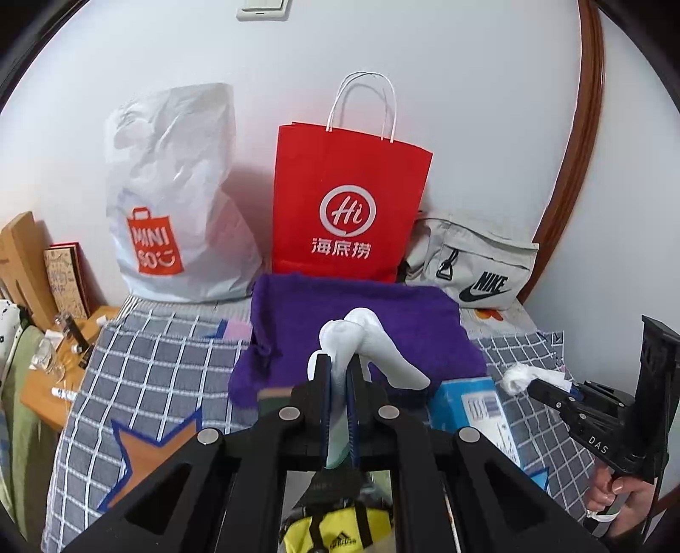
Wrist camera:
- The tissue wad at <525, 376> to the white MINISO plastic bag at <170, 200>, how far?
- Approximately 41.5 centimeters.
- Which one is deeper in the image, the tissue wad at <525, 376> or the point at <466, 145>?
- The point at <466, 145> lies farther out.
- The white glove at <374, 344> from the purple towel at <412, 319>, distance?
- Around 33.5 centimeters.
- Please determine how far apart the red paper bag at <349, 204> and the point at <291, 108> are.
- Straight line: 21.0 centimeters.
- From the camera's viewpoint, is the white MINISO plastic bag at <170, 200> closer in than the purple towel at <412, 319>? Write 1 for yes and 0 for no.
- 1
